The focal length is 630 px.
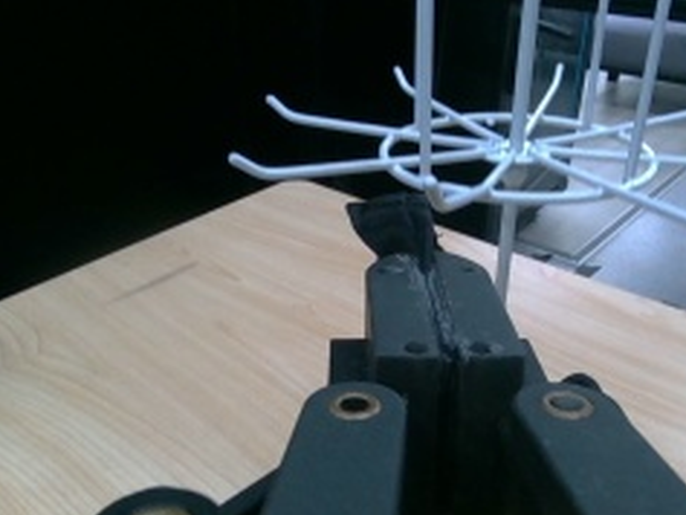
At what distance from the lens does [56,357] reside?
461 millimetres

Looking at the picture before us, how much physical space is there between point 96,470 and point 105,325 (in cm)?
15.0

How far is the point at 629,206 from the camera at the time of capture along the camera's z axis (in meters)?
2.17

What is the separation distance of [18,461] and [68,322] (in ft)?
0.47

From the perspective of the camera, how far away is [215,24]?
53.65 inches

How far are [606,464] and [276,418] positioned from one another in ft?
1.17

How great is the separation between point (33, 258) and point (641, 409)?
1142 millimetres

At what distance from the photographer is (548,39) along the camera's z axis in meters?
1.58

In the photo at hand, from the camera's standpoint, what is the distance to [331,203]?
676 mm

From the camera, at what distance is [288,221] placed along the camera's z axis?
64.1 centimetres

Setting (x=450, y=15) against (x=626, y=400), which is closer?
(x=626, y=400)

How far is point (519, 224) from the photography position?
200.1 cm

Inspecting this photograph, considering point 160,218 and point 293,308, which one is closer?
point 293,308

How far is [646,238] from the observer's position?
1977 mm

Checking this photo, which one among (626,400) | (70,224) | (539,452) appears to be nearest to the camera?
(539,452)

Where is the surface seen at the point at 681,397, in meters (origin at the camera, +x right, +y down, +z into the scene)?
(0.225, 0.093, 0.404)

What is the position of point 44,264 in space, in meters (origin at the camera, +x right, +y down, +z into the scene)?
(-0.576, 0.015, 1.245)
